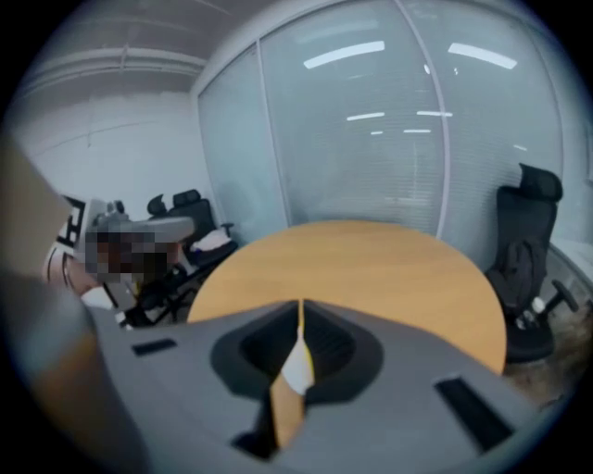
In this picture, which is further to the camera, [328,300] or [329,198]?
[329,198]

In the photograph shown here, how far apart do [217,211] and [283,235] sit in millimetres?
1416

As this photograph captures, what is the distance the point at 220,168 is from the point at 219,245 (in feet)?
2.879

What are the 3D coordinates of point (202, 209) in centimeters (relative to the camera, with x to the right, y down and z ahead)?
(-121.6, -29.8, 153.2)

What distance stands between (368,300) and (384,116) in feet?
2.849

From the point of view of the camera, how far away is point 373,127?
1.951 feet

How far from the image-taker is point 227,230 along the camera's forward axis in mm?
1561

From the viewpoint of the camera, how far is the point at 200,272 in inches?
48.74

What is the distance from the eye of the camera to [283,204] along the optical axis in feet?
3.633

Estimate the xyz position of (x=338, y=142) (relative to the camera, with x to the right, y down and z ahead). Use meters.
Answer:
(0.230, -0.541, 0.725)

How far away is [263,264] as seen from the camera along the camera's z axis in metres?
0.530

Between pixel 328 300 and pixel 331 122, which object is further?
pixel 331 122

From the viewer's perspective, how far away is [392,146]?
592 mm

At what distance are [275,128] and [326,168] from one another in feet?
1.646

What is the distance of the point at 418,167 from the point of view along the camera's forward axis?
562 millimetres

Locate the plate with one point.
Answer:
[297,366]

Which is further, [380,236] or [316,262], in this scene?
[380,236]

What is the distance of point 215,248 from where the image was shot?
143.6cm
